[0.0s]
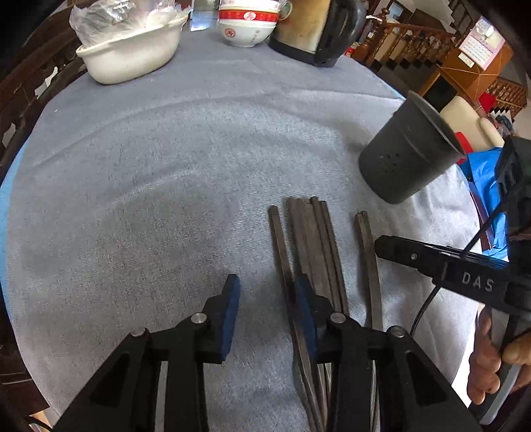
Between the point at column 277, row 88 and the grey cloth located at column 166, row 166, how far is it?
7.4 inches

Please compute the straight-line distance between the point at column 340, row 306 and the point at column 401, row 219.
5.1 inches

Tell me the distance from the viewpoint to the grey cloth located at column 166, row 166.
5.9 inches

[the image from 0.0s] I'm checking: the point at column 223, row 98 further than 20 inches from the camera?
no

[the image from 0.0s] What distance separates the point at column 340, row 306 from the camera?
5.2 inches

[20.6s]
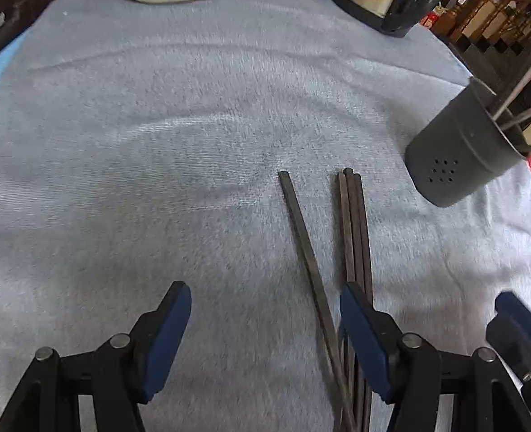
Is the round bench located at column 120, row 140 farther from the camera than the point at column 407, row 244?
no

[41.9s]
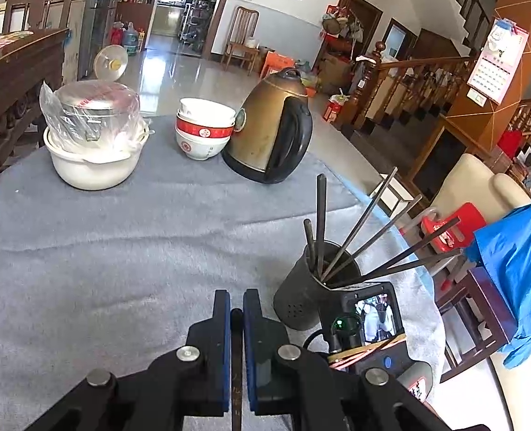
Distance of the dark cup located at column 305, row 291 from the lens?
12.7 inches

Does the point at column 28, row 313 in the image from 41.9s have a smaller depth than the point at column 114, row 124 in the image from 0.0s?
no

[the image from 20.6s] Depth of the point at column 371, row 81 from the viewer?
10.8 inches

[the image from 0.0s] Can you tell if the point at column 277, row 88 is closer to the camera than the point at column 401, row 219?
no

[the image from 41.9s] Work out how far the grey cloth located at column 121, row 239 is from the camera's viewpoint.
14.4 inches

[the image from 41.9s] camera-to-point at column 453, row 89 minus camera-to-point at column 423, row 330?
106.2 inches

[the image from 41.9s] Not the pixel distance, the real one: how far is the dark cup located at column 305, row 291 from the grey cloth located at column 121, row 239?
10.2 inches

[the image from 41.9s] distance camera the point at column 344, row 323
8.0 inches

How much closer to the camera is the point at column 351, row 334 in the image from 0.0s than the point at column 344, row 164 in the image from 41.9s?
98.2 inches

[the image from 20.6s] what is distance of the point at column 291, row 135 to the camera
8.3 inches

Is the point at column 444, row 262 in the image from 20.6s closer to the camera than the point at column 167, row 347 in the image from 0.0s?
no

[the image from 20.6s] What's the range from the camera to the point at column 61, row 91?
6.9 inches

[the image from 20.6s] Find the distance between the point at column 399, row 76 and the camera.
12.0 inches

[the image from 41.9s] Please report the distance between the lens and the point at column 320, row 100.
165.3 inches

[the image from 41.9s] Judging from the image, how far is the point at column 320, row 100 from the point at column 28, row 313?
179.7 inches

